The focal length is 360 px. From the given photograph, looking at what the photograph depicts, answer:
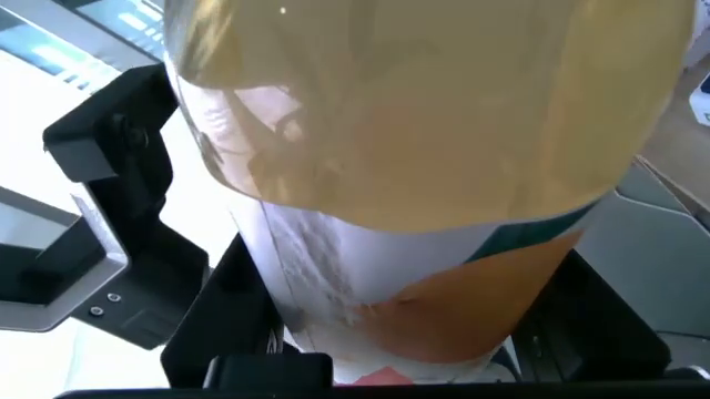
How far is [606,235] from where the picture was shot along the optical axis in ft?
4.008

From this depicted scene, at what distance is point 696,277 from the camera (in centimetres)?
97.9
